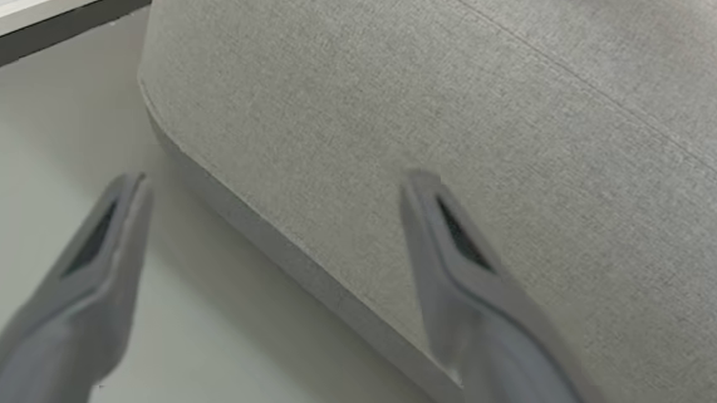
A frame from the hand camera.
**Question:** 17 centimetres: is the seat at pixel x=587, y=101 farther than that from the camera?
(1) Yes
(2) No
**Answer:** 1

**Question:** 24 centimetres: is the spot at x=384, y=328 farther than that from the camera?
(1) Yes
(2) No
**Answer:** 1

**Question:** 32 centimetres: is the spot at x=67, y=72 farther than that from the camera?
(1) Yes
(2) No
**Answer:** 1

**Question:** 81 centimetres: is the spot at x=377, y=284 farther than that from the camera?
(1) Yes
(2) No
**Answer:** 2

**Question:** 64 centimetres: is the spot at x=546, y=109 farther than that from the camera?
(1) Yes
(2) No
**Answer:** 2

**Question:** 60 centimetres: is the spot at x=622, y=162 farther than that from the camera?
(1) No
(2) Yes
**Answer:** 1

